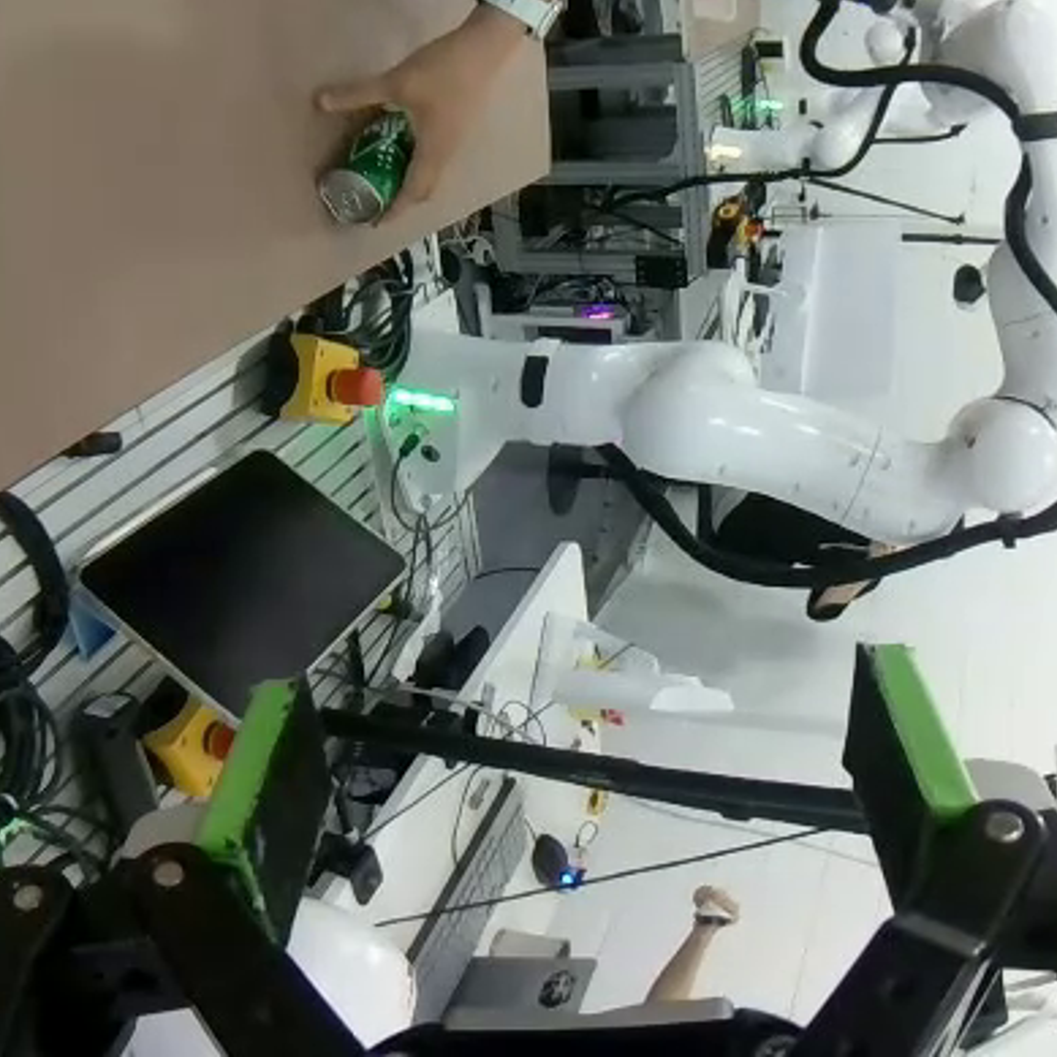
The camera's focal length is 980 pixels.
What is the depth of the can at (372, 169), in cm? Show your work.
True size: about 9.2 cm
Edges: (334, 217), (408, 127)
Apparent size = sqrt((408 - 334)^2 + (217 - 127)^2) = 117 px
Distance = focal length * true size / apparent size = 980 * 9.2 / 117 = 77.1 cm
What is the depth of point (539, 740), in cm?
132.0
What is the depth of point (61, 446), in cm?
51.4
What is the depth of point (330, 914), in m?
0.39
